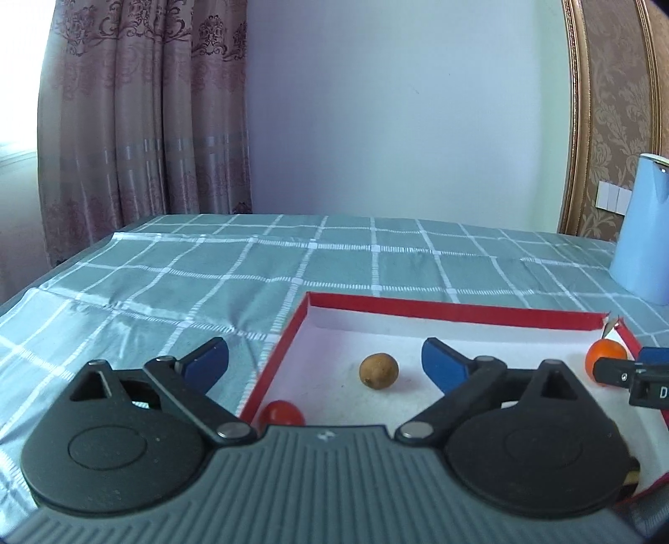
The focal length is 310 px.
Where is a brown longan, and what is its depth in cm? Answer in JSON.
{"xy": [379, 371], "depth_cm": 19.7}
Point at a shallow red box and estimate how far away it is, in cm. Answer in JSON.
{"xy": [439, 311], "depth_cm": 25.2}
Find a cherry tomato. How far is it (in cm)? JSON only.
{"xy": [281, 413], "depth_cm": 16.3}
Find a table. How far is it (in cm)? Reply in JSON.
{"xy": [578, 268], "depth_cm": 39.5}
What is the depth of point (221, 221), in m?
0.586
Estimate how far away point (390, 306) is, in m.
0.260
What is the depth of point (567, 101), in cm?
69.4
